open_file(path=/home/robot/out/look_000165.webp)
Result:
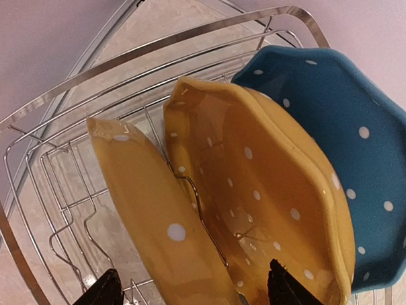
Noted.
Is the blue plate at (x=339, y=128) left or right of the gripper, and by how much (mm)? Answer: right by 84 millimetres
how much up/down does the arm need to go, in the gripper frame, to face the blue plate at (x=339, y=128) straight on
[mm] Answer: up by 53 millimetres
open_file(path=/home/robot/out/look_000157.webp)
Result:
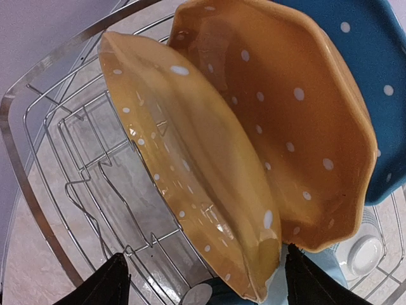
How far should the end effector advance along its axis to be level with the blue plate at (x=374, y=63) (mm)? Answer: 42 millimetres
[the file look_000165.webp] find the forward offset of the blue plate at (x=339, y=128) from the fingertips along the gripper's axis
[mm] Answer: 52 millimetres
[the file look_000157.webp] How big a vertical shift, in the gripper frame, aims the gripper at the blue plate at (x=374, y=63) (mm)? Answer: up by 91 millimetres
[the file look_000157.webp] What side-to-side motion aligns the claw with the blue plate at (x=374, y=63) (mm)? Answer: right by 94 millimetres
